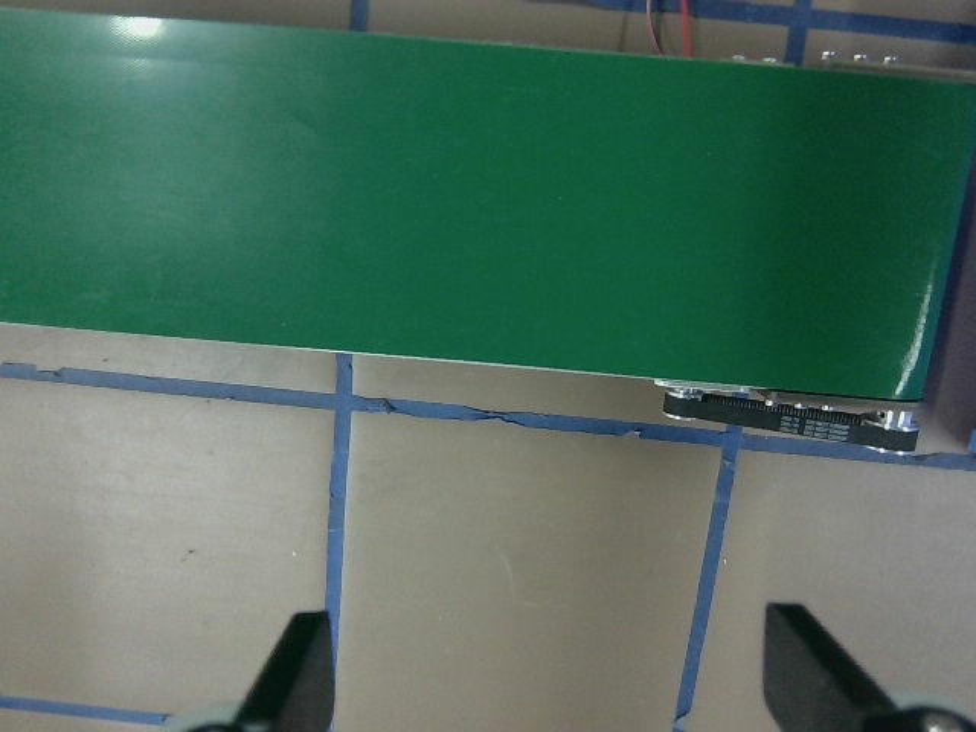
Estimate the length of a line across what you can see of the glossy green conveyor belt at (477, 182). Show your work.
Real span ≈ 14.5 cm
Endpoints: (462, 358), (490, 44)
Span in pixels = √((490 − 462)² + (358 − 44)²) = 315 px
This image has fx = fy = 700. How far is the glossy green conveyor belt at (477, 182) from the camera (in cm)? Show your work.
Distance = focal length × real span ÷ span in pixels = 700 × 14.5 ÷ 315 = 32.2 cm
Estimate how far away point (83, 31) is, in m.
0.321
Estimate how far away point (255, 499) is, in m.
0.445
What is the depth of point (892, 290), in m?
0.336
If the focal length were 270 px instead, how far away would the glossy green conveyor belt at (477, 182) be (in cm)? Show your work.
Distance = focal length × real span ÷ span in pixels = 270 × 14.5 ÷ 315 = 12.4 cm
